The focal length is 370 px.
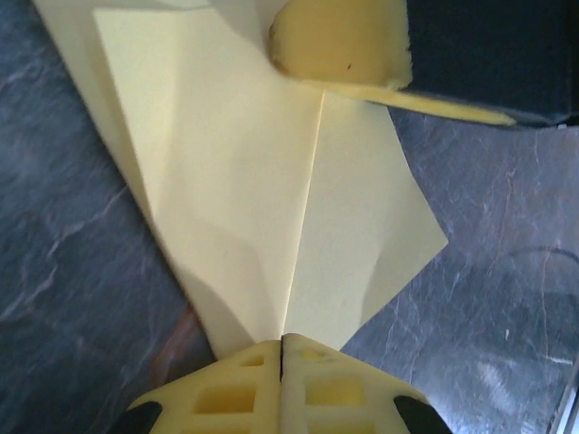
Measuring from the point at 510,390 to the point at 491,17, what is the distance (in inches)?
7.18

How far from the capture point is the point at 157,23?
81mm

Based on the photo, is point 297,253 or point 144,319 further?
point 297,253

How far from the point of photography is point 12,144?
0.07 m

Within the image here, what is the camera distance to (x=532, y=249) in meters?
0.21

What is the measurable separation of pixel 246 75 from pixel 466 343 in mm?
142

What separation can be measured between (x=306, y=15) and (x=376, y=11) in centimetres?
1.9

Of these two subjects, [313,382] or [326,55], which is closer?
[313,382]

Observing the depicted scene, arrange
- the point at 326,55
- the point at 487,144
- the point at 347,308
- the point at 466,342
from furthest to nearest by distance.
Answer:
1. the point at 487,144
2. the point at 466,342
3. the point at 347,308
4. the point at 326,55

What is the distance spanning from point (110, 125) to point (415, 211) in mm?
107

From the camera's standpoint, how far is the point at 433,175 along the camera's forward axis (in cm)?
15.2

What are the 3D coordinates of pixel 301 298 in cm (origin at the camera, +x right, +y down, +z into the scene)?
(0.3, 2.3, 10.2)

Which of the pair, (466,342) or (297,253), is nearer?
(297,253)

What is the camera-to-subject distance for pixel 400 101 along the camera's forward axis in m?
0.09

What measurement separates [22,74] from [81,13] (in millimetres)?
17

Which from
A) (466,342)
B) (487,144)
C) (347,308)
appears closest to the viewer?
(347,308)

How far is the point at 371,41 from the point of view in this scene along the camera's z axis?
0.08m

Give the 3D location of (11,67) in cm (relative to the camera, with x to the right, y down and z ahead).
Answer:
(-5.0, -2.7, 6.5)

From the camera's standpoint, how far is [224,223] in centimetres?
8.9

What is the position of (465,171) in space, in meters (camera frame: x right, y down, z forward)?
(0.080, -0.021, 0.170)

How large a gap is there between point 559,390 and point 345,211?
214mm

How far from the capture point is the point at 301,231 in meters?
0.10

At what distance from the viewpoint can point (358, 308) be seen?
11.7 cm
